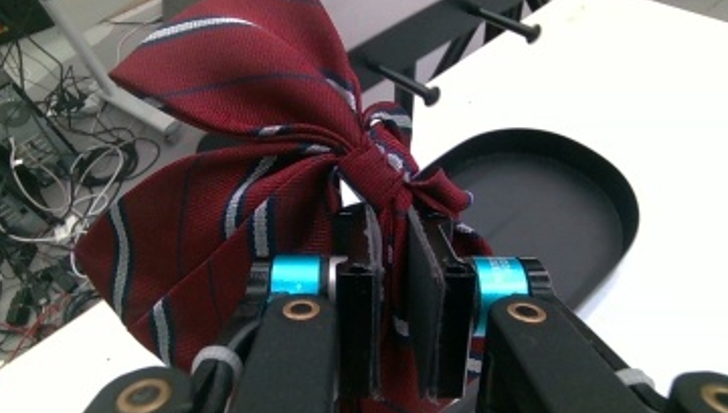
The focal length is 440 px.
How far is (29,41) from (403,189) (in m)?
2.722

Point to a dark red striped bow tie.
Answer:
[251,181]

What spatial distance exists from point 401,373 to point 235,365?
4.4 cm

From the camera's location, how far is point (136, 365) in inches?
12.57

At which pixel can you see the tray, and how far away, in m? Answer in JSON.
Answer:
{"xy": [615, 229], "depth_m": 0.344}

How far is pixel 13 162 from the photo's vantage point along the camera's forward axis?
4.099ft

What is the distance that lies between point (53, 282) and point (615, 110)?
55.00 inches

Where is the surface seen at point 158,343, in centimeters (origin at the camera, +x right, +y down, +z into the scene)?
(-5.3, 3.5, 10.9)

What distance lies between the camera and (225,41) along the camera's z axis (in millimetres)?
92

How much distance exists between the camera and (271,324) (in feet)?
0.214

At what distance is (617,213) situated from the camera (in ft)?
1.154

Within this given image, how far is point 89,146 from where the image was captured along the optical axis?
154.8 centimetres

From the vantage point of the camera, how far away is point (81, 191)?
55.70 inches

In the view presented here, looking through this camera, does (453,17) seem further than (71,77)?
No

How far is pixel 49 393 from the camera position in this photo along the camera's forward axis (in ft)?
1.065

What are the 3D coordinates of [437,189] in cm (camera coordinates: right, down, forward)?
(1.7, -0.4, 10.3)

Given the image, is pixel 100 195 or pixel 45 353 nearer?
pixel 45 353

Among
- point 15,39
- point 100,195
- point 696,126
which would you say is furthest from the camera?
point 15,39
